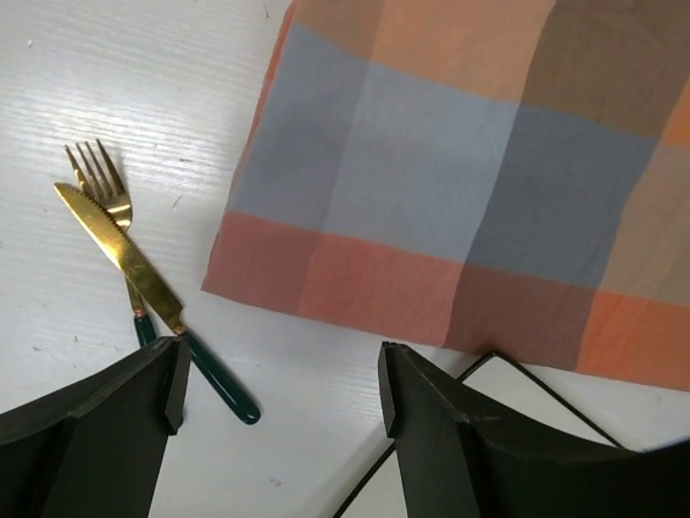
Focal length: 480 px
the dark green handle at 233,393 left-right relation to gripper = left
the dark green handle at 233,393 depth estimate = 32.6 centimeters
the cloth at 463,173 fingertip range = 20.5 centimeters
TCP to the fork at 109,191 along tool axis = 14.7 centimeters
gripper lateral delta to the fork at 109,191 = 11.0 centimeters left
